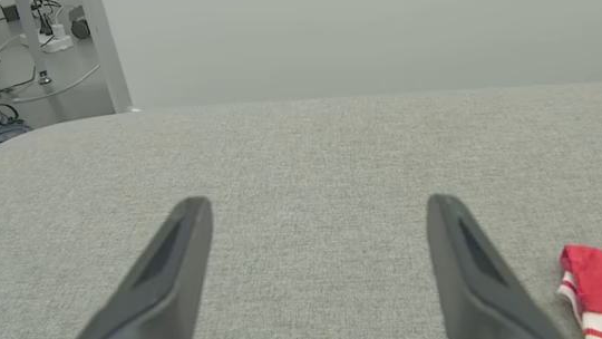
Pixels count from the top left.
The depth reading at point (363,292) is 26.3 centimetres.
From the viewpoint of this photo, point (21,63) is 178.4 centimetres away.
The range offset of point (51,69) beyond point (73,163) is 130.5 centimetres.
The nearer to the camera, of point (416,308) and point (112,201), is point (416,308).
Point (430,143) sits 37.4 centimetres from the camera.
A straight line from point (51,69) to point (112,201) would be 155.7 centimetres long.
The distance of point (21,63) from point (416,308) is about 186.8 centimetres.
